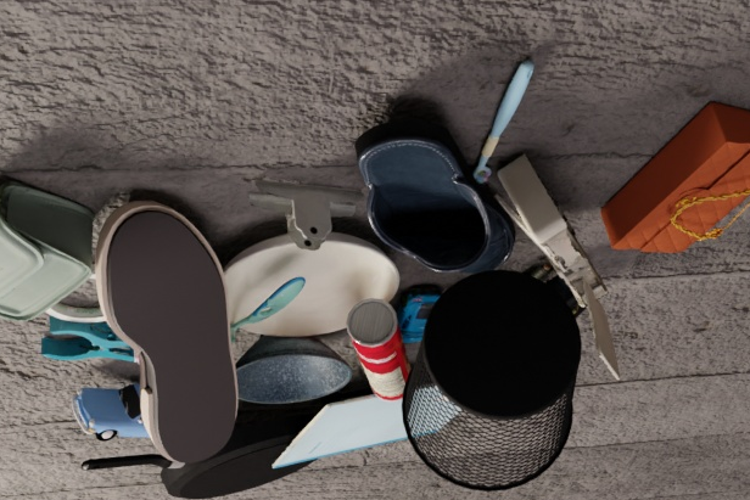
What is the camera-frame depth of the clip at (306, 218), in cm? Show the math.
Edge pixels: (249, 198), (364, 210)
True span across the view ≈ 10.3 cm
Apparent span = √((364 − 249)² + (210 − 198)²) = 116 px
Focal length ≈ 1120 px
Distance = focal length × true span ÷ apparent span = 1120 × 10.3 ÷ 116 = 99.4 cm
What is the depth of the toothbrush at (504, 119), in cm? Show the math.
Edge pixels: (528, 57), (476, 182)
True span across the view ≈ 11.4 cm
Apparent span = √((528 − 476)² + (182 − 57)²) = 135 px
Distance = focal length × true span ÷ apparent span = 1120 × 11.4 ÷ 135 = 94.6 cm
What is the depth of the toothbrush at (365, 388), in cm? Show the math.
Edge pixels: (323, 404), (431, 383)
True span across the view ≈ 13.5 cm
Apparent span = √((431 − 323)² + (404 − 383)²) = 110 px
Distance = focal length × true span ÷ apparent span = 1120 × 13.5 ÷ 110 = 137.5 cm
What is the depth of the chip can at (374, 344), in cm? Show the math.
Edge pixels: (366, 300), (391, 400)
True span across the view ≈ 11.0 cm
Apparent span = √((391 − 366)² + (400 − 300)²) = 103 px
Distance = focal length × true span ÷ apparent span = 1120 × 11.0 ÷ 103 = 119.6 cm
